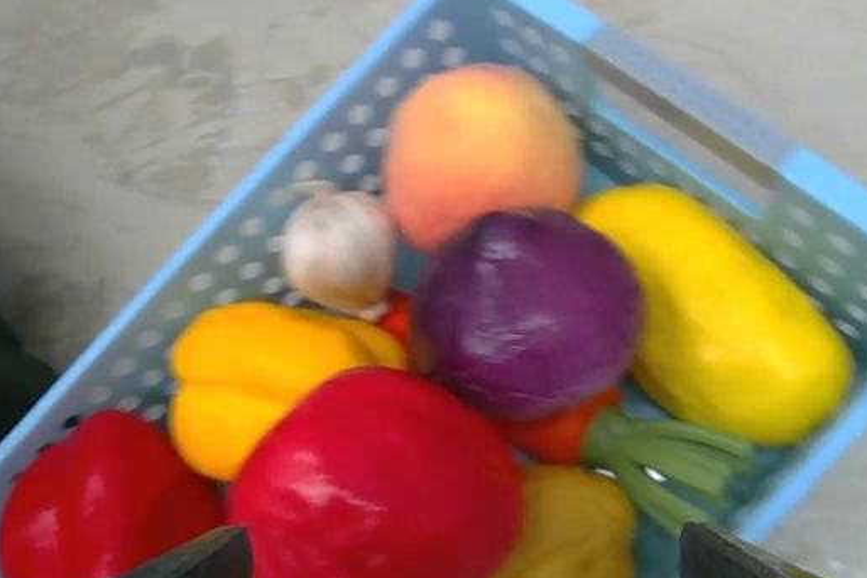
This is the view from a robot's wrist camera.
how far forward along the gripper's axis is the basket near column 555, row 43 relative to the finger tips Approximately 18.4 centimetres.
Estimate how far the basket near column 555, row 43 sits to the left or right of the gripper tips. 3.5 centimetres to the right.
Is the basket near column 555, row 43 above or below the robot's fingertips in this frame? Above.
